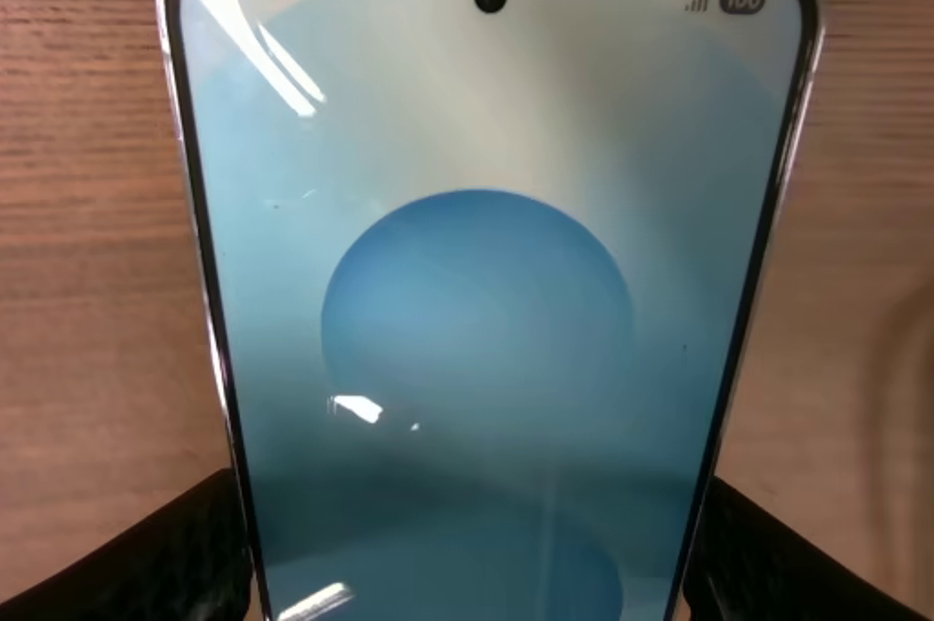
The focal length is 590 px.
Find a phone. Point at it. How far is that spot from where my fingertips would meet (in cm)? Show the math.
Where the fingertips would meet: at (467, 504), depth ≈ 9.5 cm
Phone: at (486, 138), depth ≈ 6.7 cm
Ahead = object depth − fingertip depth = 6.7 − 9.5 = -2.8 cm
Right of the fingertips ≈ 0.2 cm
Down from the fingertips ≈ -5.2 cm
Total distance = √(ahead² + right² + down²) = √((-2.8)² + 0.2² + (-5.2)²) = 5.9 cm
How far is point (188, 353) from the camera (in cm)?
15.7
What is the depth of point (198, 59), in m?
0.06
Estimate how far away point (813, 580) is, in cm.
6.3
